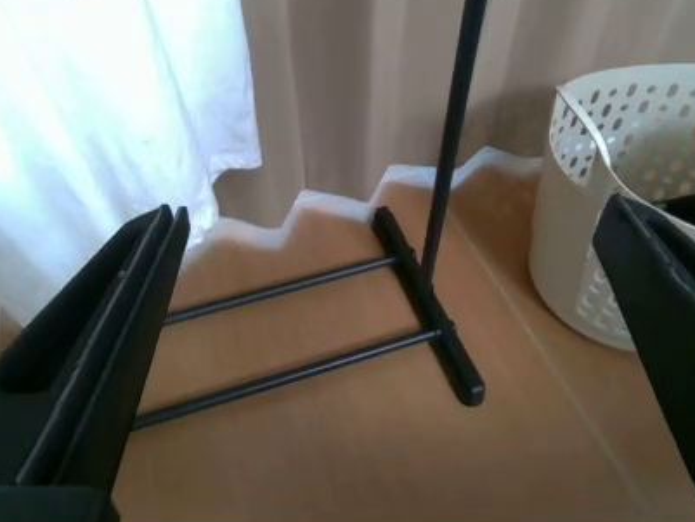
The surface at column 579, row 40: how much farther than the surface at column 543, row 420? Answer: Approximately 0.163 m.
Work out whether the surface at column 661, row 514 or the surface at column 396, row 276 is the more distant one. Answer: The surface at column 396, row 276.
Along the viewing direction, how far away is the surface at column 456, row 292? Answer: Approximately 1.002 m.
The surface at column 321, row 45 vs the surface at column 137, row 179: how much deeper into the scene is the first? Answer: Approximately 0.279 m.
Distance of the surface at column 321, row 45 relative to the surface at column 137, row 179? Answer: Approximately 0.412 m.
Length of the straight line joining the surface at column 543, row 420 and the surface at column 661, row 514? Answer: Approximately 0.184 m.
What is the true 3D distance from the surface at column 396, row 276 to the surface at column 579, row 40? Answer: Approximately 0.538 m.
